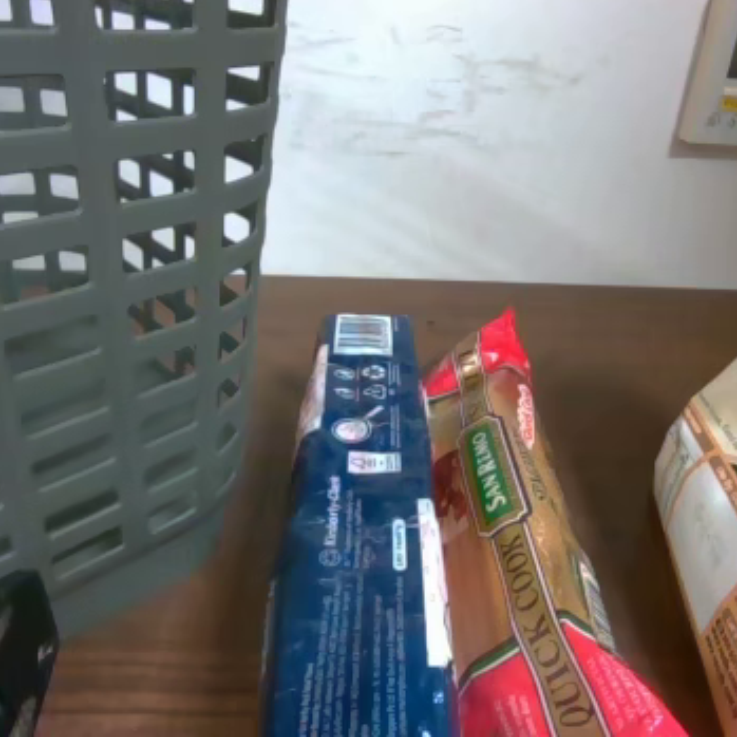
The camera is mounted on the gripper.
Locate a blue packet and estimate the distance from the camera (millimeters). column 368, row 547, 245 mm
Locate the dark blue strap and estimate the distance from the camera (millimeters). This photo doesn't show any dark blue strap.
